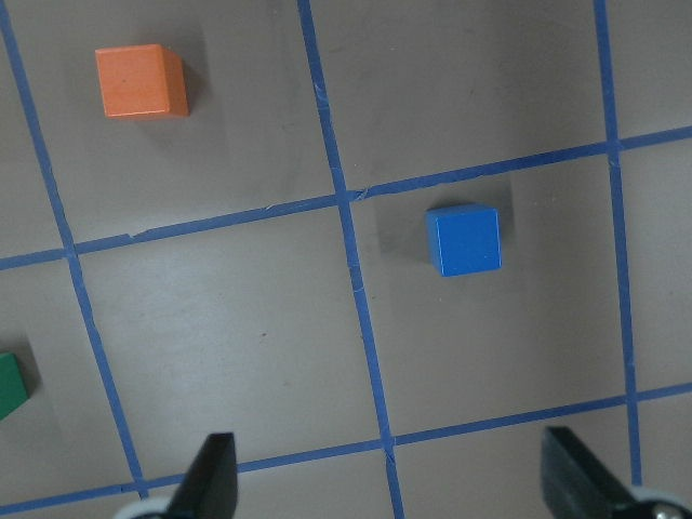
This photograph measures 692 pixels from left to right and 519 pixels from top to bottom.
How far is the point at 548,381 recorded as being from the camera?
468 mm

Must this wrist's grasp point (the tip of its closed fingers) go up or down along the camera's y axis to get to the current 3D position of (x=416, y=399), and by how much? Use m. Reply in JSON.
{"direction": "down", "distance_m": 0.073}

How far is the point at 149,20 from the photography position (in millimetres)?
403

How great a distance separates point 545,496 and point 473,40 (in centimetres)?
36.3

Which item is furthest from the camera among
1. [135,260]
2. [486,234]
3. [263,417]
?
[263,417]

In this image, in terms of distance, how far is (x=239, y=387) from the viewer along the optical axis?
467 millimetres

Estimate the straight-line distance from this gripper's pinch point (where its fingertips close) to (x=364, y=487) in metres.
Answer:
0.368

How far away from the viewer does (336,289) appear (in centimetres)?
44.8

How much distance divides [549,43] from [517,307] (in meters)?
0.224

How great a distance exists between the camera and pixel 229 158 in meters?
0.425

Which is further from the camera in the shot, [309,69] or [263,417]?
[263,417]

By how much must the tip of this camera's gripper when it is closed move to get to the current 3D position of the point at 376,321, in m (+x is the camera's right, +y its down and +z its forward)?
(0.014, -0.001, 0.295)

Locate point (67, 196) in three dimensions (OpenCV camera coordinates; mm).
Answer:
(-241, -54, 430)

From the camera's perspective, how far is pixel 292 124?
42.0cm

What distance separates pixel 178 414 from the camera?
472mm

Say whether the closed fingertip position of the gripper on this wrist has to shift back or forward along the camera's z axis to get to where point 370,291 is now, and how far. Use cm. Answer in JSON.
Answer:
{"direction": "forward", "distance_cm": 28.9}

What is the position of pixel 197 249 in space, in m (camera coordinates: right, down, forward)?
(-0.132, -0.009, 0.440)

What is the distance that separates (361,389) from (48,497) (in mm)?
327

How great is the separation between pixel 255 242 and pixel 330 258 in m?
0.067

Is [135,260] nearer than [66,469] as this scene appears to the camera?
Yes

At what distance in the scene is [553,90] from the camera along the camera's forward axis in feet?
1.364

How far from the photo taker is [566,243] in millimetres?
442

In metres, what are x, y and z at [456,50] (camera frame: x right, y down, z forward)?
(0.088, -0.170, 0.409)

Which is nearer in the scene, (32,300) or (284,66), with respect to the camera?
(284,66)

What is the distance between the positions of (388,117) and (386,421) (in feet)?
0.909

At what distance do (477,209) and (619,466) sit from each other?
304mm

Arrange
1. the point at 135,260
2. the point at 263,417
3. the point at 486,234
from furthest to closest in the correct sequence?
1. the point at 263,417
2. the point at 135,260
3. the point at 486,234
